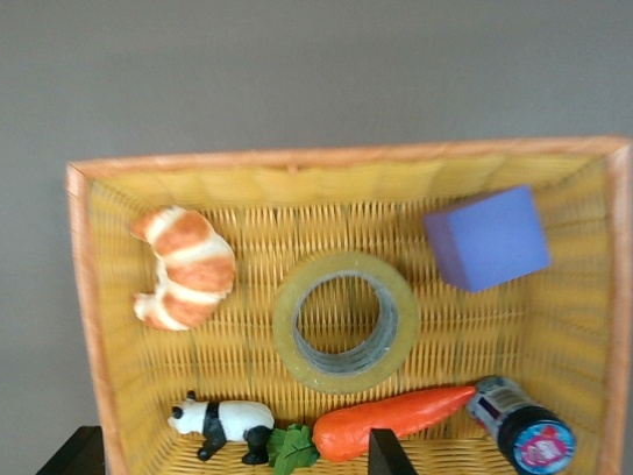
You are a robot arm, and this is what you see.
Operator: Which one, the tape or the croissant, is not the rightmost of the two?
Robot: the croissant
Operator: If a robot asked for the item further left, in the camera's view, chose wrongly, which did it take, the croissant or the tape?
Robot: the tape
Operator: If a marble started at the basket at (x=552, y=328) and rolled straight toward the right edge of the photo, would it cross the photo's centre line?
Robot: no
Operator: Is a rightward sweep from the image centre the one that risks meeting the basket at (x=552, y=328)?
Robot: yes
